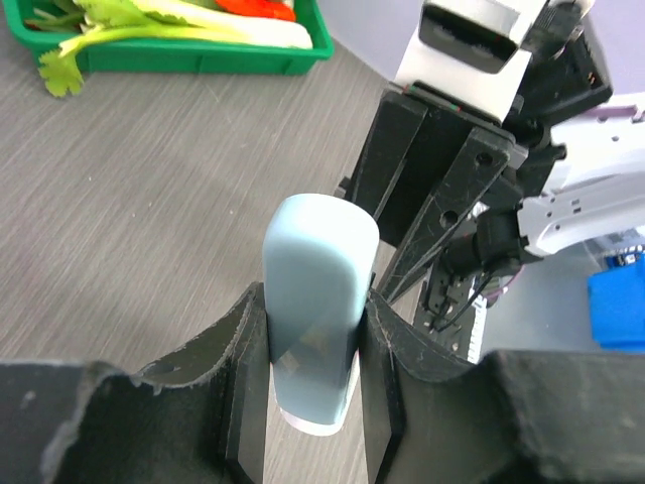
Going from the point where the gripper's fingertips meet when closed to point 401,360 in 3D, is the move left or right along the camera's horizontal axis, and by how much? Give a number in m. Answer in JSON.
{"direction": "right", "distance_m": 0.019}

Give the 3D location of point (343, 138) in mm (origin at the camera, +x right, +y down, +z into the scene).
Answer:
(30, -159, 598)

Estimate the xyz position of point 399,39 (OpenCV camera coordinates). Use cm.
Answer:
(12.7, -34.1, 65.7)

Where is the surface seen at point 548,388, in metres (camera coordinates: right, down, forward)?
(0.019, 0.012, 0.033)

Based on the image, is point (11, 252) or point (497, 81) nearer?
point (497, 81)

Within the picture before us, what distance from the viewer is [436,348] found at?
0.282ft

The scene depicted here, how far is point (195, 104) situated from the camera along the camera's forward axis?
0.50 metres

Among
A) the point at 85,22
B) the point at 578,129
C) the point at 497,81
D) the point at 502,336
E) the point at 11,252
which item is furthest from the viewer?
the point at 502,336

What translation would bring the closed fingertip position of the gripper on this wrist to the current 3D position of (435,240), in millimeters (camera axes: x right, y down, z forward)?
(60, -20, 51)

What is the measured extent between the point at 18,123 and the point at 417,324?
528 millimetres

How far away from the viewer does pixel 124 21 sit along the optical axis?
400mm

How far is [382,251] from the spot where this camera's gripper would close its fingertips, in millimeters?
428

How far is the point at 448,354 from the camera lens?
0.269 ft

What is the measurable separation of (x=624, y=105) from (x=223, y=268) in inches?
15.84

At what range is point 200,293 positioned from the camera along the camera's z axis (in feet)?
1.42

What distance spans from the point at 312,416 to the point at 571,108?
0.783 feet

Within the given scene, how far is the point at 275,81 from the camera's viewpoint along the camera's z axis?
1.872 feet

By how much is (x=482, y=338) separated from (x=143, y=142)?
1.789 feet

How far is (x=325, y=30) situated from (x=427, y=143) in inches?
17.20

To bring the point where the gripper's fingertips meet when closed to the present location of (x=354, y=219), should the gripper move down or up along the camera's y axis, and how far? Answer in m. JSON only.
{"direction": "up", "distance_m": 0.025}

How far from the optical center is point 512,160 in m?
0.20

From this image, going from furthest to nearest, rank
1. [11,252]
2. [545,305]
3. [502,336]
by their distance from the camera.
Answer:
1. [545,305]
2. [502,336]
3. [11,252]

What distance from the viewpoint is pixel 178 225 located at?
0.45 metres

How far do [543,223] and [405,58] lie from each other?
349 mm

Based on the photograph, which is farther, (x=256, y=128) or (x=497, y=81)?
(x=256, y=128)

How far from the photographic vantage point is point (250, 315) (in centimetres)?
10.8

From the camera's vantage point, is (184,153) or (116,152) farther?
(184,153)
